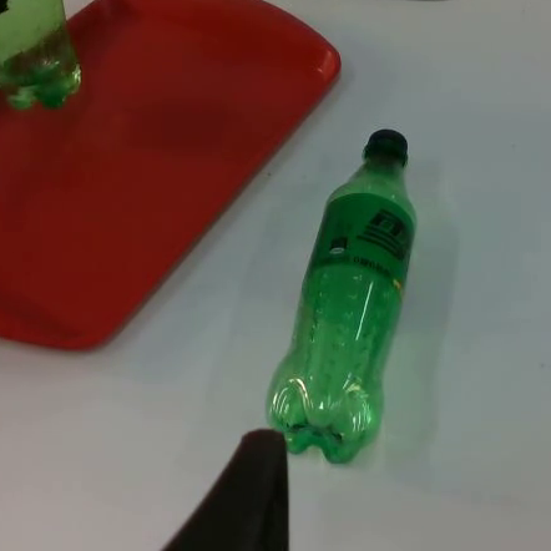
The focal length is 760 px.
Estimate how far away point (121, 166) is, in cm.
58.3
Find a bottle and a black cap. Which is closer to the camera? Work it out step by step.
Bottle: at (325, 392), depth: about 40.0 cm
Black cap: at (387, 142), depth: about 53.0 cm
Depths: 40.0 < 53.0
Closer to the camera: bottle
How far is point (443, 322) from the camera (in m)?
0.48
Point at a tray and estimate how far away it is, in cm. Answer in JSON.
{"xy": [62, 213], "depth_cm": 55.3}
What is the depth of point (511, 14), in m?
0.70
